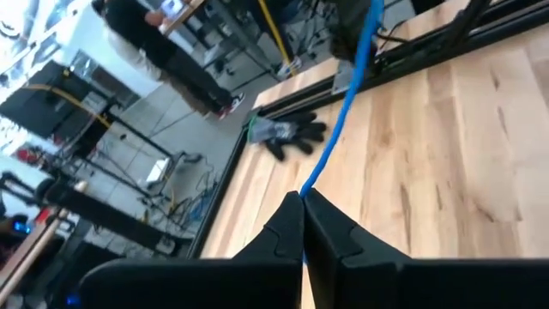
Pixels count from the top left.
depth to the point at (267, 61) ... 2942 millimeters
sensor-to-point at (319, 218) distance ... 79 millimeters
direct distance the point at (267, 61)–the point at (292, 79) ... 2273 millimeters
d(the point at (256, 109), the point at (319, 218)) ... 756 millimeters
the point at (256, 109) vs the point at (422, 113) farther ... the point at (256, 109)
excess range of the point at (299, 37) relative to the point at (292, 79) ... 2115 millimeters
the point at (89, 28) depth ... 4469 millimeters
